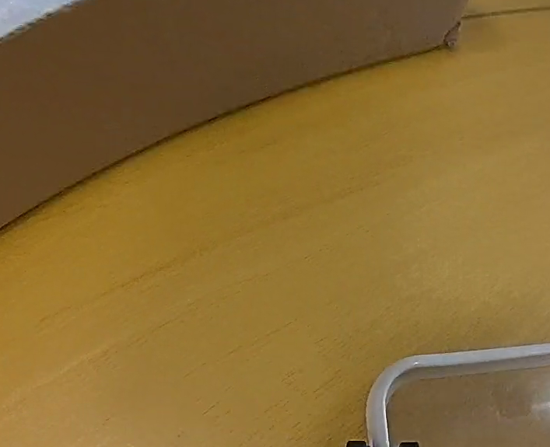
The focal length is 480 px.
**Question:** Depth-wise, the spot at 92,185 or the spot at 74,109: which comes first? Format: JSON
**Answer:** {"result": "spot at 74,109"}

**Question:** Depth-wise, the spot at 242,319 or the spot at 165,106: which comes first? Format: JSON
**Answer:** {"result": "spot at 242,319"}

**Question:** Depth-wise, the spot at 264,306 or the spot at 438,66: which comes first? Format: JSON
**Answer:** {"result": "spot at 264,306"}

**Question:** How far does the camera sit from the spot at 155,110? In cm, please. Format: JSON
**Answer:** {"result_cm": 18.1}

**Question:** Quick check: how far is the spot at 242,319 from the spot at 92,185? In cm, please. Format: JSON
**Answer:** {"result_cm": 8.9}

